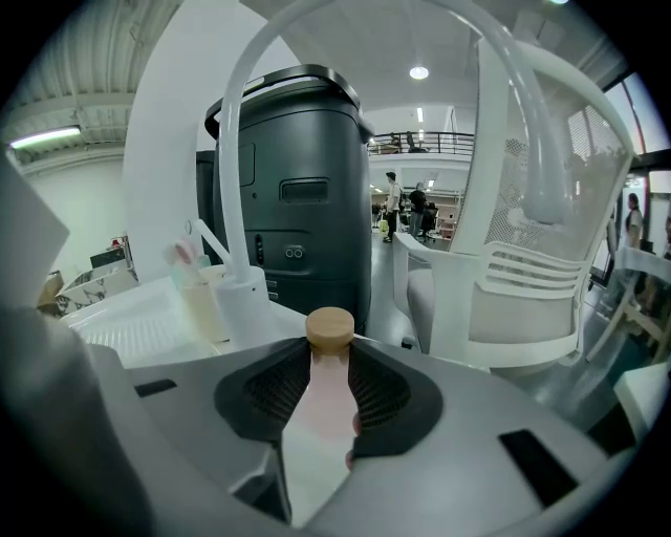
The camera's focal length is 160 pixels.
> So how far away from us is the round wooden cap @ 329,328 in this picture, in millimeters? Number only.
101
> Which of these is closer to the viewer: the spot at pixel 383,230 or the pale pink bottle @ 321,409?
pale pink bottle @ 321,409
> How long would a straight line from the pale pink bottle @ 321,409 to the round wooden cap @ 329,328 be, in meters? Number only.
0.08
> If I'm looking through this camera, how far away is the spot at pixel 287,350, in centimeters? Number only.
9
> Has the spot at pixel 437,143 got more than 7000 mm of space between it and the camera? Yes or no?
No
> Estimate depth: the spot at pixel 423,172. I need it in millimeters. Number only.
4046
